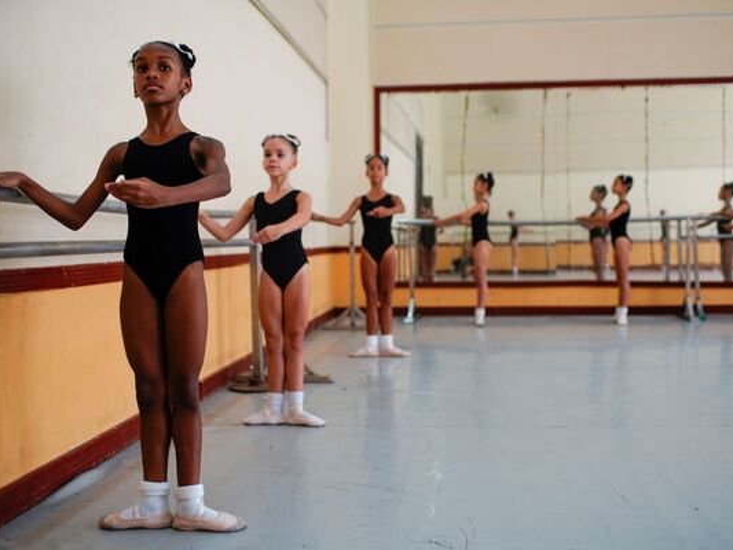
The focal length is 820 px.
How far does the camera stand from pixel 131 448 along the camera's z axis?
10.5 feet

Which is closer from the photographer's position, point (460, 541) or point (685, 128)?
point (460, 541)

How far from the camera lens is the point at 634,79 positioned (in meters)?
8.77

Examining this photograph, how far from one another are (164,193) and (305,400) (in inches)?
91.0

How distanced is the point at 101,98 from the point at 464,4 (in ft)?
21.4

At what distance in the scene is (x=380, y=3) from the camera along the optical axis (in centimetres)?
891

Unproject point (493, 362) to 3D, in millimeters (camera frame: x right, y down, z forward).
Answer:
(829, 572, 5326)

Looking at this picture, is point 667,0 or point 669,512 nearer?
point 669,512

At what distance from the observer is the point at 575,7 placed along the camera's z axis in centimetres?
875

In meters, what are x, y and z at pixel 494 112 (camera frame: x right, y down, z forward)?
(1.48, -1.89, 9.42)

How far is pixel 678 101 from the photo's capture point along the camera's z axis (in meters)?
8.92

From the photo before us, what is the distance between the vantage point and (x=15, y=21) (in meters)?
2.45

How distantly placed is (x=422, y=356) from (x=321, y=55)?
361cm

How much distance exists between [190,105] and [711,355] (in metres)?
3.77

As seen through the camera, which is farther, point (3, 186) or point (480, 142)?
point (480, 142)

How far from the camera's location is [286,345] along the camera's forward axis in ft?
11.7

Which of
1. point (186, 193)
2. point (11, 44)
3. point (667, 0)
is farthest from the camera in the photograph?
point (667, 0)

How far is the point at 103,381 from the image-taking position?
3056mm

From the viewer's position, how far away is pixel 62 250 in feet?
8.07

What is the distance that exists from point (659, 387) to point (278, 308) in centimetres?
216

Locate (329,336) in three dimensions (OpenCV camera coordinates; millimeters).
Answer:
(-311, 514, 6853)

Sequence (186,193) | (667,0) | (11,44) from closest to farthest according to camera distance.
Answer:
1. (186,193)
2. (11,44)
3. (667,0)

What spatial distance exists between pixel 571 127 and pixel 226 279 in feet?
20.0
